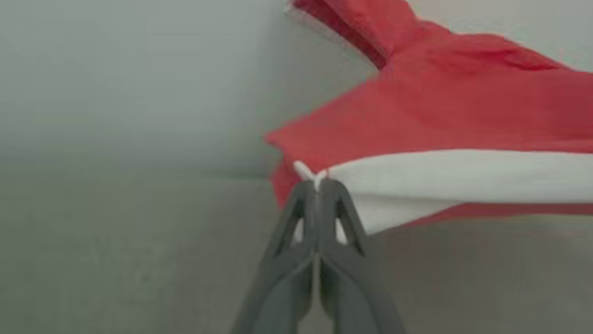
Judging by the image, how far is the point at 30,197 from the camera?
0.213 m

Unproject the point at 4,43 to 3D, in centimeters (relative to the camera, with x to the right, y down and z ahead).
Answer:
(-22.1, -9.3, 31.5)

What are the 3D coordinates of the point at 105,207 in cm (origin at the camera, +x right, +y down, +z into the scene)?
(-9.8, 2.1, 21.9)

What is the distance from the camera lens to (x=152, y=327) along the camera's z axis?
0.177 m

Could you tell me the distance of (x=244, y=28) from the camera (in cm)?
34.5

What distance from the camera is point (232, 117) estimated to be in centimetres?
40.5

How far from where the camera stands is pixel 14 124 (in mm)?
363

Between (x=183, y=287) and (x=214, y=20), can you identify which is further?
(x=214, y=20)

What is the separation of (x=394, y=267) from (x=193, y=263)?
4.33 inches

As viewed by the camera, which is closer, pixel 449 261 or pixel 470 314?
pixel 470 314

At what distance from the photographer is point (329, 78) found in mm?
395

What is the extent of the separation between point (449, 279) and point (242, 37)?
9.60 inches

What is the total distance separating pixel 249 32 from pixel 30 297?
9.85 inches

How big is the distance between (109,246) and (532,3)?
16.02 inches

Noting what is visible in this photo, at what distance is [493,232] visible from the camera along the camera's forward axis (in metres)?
0.290

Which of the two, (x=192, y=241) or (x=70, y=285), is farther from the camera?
(x=192, y=241)

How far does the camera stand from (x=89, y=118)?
374mm

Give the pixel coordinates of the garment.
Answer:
(535, 118)
